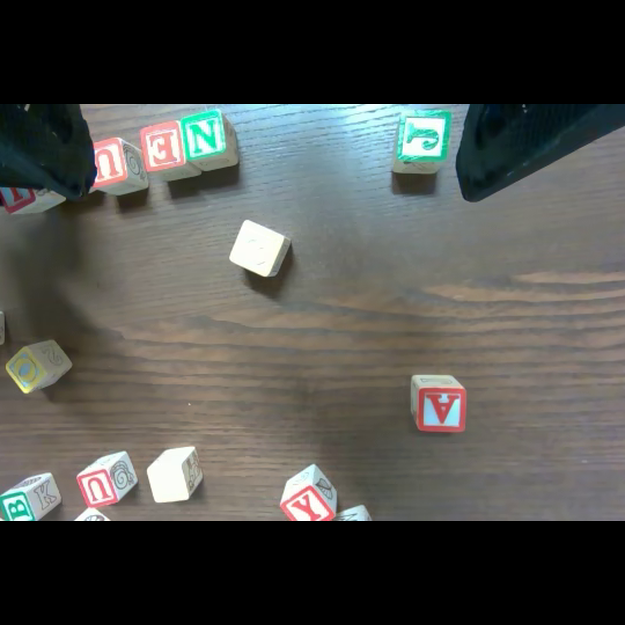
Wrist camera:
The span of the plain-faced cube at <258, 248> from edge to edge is 3.6 cm.
